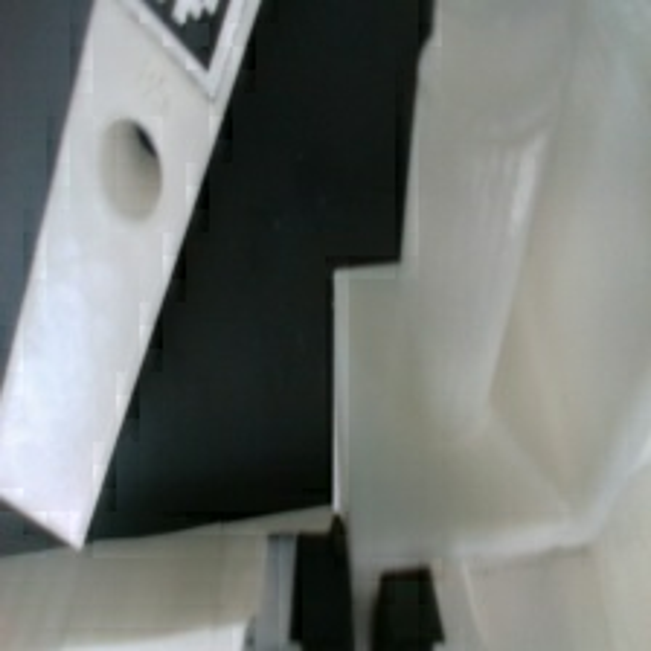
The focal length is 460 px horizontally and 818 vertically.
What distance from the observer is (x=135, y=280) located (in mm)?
124

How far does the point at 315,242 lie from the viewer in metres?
0.156

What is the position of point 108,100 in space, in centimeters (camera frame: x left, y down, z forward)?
(5.3, -3.0, 11.0)

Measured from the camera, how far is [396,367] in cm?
10.4

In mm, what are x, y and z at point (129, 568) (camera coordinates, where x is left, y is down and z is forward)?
(77, 54, 177)

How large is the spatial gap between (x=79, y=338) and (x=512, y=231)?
0.113 meters

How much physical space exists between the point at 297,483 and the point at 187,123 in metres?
0.098

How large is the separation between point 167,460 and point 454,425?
0.381 ft

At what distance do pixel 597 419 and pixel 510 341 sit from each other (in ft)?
0.079

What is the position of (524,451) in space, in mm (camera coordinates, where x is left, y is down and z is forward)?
(-46, 17, 109)

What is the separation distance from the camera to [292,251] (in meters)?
0.156

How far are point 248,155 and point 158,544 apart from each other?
0.097 m

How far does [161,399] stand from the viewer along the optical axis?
0.169m

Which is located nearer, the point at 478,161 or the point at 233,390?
the point at 478,161

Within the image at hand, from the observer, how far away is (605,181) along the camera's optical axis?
0.097m

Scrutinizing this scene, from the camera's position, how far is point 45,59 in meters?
0.134

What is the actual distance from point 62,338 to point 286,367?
0.071 meters

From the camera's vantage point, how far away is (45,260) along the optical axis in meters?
0.120

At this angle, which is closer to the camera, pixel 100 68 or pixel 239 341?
pixel 100 68

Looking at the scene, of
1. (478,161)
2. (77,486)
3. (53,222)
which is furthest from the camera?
(77,486)

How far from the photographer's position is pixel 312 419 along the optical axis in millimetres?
176

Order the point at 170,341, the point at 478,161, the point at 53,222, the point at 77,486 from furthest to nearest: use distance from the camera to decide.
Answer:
the point at 170,341 → the point at 77,486 → the point at 53,222 → the point at 478,161

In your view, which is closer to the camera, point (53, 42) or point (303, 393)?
point (53, 42)
